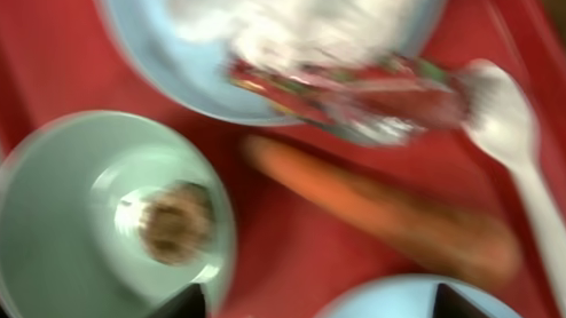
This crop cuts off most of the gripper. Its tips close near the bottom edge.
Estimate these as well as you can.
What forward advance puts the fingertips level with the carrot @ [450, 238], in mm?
about 70 millimeters

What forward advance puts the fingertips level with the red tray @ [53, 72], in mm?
about 157 millimeters

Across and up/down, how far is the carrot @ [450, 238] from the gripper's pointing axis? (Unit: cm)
6.0 centimeters to the right, 3.1 centimeters down

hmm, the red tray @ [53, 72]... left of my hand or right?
left

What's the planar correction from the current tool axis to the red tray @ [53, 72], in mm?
164 millimeters to the left, 28 millimeters up

